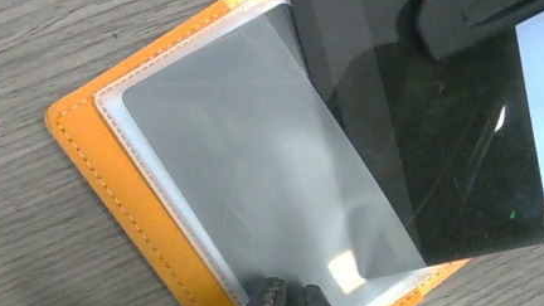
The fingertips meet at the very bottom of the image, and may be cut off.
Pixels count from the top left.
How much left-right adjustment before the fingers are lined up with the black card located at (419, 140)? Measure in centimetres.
right by 3.5

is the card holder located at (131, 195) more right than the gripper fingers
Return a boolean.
False

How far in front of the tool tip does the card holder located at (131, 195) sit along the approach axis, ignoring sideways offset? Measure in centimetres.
1.7

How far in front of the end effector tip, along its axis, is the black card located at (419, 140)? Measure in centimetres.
3.1

